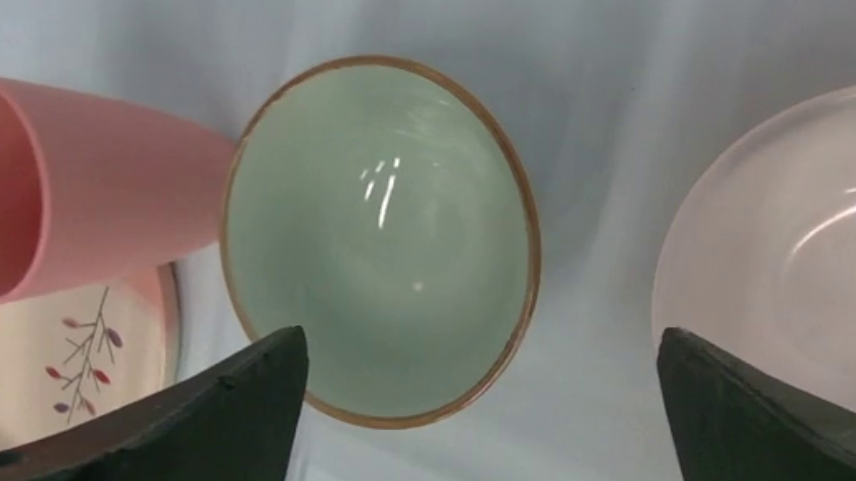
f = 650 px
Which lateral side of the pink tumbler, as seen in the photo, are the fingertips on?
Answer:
right
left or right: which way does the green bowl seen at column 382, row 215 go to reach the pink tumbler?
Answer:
left
